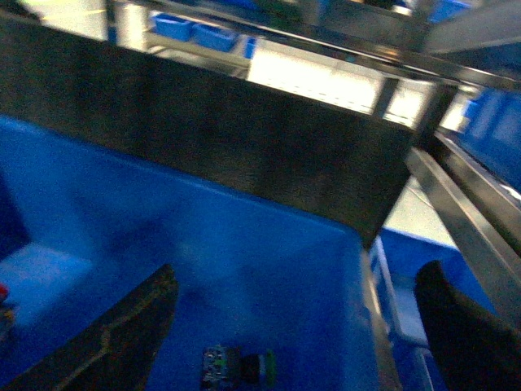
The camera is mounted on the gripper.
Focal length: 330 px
With the green button seen at (240, 367) as reference, answer right or left: where is the slanted metal rail seen at (472, 221) in the image?
right
in the photo, does the green button seen at (240, 367) have to go down or up to get to the slanted metal rail seen at (472, 221)?
up
